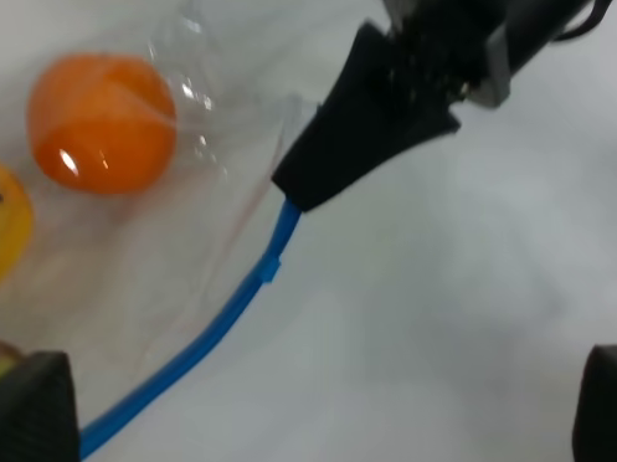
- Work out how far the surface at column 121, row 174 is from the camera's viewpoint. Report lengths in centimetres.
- It's about 35.4 cm away.
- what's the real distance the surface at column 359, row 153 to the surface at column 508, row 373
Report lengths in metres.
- About 0.176 m.
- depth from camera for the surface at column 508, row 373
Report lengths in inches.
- 15.3 in or so.
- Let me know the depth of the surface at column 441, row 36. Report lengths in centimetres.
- Its depth is about 24.6 cm.
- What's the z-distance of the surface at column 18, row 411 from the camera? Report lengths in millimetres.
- I'd say 102 mm.
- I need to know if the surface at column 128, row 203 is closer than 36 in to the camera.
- yes
